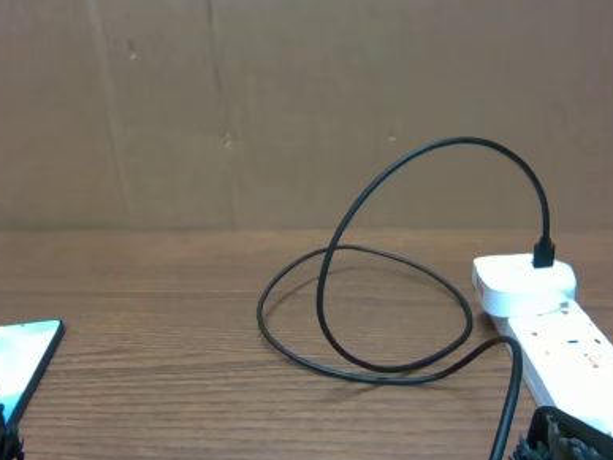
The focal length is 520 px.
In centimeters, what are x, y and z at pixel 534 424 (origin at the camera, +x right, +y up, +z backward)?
(4.2, -3.6, -9.6)

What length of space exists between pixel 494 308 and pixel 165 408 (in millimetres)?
259

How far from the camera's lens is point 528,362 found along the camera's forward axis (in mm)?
362

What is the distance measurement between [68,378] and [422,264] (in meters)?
0.35

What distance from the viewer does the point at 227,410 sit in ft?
1.18

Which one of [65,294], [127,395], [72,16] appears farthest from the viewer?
[72,16]

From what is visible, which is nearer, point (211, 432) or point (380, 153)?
point (211, 432)

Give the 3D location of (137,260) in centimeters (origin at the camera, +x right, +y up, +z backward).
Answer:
(-19.7, -3.6, -58.6)

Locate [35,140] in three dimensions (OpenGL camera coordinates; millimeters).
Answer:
(-353, 117, -650)

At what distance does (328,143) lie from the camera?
23.63 inches

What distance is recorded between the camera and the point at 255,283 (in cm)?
52.4

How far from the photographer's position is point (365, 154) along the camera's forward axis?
60.0 centimetres

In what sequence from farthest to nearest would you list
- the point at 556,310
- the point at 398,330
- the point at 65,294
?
the point at 65,294 > the point at 398,330 > the point at 556,310

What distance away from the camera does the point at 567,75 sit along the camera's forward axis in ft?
1.76

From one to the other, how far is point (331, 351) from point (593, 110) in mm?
377

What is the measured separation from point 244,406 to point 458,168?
37.1 centimetres

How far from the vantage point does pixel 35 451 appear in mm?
329

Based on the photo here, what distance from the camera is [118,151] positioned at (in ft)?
2.09

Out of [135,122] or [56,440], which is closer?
[56,440]

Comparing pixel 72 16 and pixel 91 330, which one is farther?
pixel 72 16

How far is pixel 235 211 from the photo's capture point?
0.65 meters

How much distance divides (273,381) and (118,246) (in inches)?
13.15

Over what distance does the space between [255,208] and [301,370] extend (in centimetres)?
28.9
